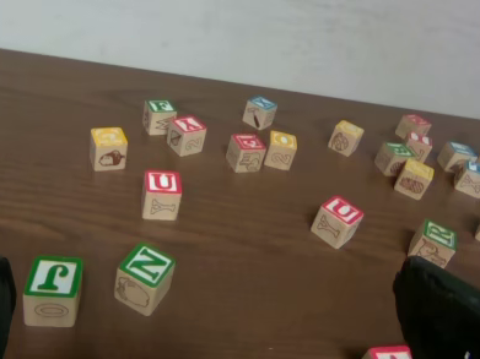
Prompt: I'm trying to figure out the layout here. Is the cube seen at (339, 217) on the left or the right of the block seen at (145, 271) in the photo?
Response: Right.

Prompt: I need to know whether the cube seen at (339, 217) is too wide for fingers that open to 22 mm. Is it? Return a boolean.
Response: True

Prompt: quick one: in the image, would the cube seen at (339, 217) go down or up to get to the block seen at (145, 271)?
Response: Down.

